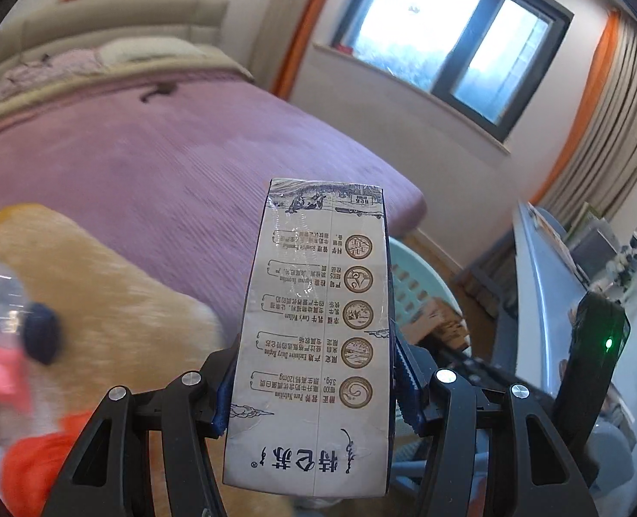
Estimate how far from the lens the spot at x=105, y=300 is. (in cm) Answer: It's about 14.1 centimeters away.
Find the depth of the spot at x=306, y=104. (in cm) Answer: It's 192.6 centimeters away.
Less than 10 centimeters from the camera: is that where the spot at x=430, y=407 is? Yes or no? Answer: yes
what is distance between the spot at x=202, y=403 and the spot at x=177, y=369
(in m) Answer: roughly 0.094 meters
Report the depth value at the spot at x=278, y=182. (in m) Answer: 0.125 meters from the camera.
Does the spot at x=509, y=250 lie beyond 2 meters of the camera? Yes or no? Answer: no
